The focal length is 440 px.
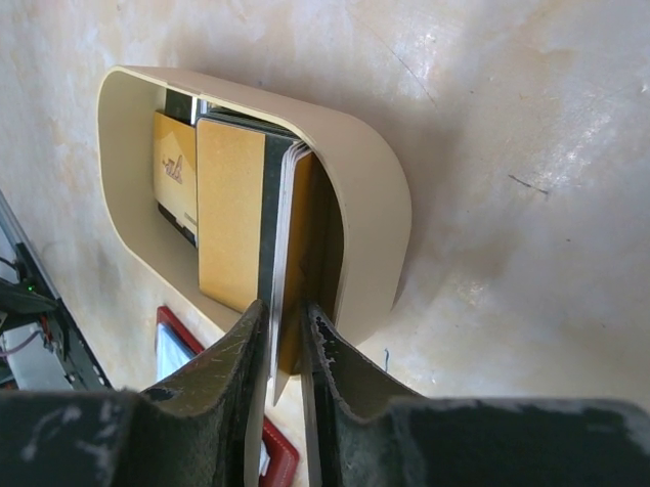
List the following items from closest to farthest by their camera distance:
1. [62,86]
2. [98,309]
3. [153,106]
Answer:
[153,106]
[62,86]
[98,309]

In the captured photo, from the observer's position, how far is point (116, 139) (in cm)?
24.9

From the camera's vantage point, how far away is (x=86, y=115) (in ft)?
1.187

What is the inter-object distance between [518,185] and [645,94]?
37 mm

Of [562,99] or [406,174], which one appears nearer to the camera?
[562,99]

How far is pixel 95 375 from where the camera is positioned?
52.6 centimetres

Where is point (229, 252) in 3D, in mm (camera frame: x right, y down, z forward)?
(-43, 4, 199)

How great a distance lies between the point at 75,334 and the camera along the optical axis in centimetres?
54.8

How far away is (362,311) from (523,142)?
0.243 feet

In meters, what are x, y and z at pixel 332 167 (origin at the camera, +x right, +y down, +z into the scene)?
(0.002, -0.022, 0.130)

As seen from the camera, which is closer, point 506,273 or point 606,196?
point 606,196

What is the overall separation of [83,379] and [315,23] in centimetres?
56.7

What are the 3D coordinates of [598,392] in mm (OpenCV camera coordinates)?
(82, 45, 137)

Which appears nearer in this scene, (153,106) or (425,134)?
(425,134)

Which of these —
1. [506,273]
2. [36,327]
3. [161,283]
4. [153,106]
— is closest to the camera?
[506,273]

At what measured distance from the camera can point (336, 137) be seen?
141mm

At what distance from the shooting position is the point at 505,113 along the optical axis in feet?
0.448

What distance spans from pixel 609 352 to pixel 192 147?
18.8 centimetres

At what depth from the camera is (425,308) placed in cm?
17.3

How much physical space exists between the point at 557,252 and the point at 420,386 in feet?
0.259

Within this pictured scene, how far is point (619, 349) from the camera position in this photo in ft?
0.428

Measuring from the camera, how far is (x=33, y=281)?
62.9 cm

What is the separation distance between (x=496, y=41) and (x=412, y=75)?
0.097 ft
